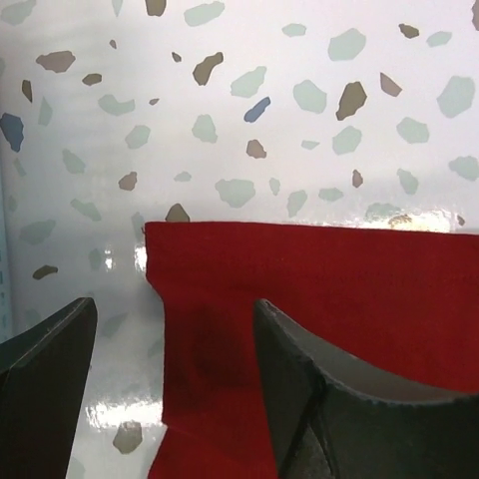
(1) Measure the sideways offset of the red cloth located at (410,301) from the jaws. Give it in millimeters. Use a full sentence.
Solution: The left/right gap between the gripper fingers and the red cloth located at (410,301) measures 109 millimeters right.
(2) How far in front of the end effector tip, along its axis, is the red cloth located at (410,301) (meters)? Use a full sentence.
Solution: For the fingertips to be even with the red cloth located at (410,301), the arm must advance 0.018 meters.
